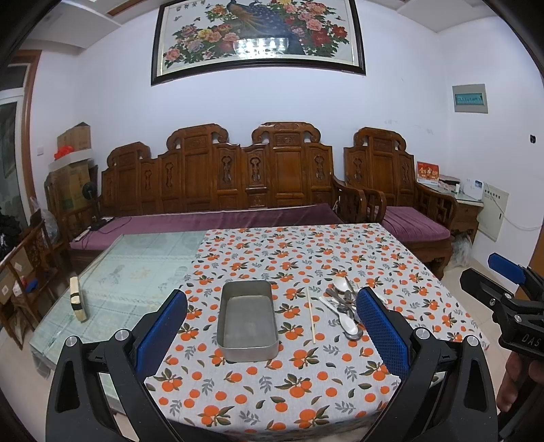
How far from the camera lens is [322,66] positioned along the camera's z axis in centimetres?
124.4

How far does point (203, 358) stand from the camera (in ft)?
1.190

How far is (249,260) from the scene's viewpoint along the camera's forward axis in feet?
2.329

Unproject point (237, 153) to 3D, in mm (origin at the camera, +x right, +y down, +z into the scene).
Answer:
(-259, -591, 1496)

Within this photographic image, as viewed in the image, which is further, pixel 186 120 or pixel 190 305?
pixel 186 120

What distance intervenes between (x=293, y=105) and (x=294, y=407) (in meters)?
1.710

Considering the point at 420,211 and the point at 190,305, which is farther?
the point at 420,211

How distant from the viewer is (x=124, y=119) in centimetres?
135.4

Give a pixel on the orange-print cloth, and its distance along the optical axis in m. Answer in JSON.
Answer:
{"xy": [305, 251], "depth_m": 0.757}

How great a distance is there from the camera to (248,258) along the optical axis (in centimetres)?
72.0

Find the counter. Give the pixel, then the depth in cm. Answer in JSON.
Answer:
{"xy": [129, 271], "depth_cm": 64.3}

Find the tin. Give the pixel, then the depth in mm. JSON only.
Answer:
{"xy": [247, 320], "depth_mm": 467}

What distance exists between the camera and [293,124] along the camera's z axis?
1439 mm

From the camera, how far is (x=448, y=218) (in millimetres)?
1106

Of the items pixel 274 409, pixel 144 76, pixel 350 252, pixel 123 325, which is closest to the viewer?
pixel 274 409

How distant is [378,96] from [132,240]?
6.702ft

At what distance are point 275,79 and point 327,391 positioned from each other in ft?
5.869

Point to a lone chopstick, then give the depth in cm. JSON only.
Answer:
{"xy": [311, 315], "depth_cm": 47.5}

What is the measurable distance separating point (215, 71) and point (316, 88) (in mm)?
816

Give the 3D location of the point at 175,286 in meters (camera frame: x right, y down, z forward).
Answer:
(-0.300, 0.171, 0.587)

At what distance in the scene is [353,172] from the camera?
1.532m
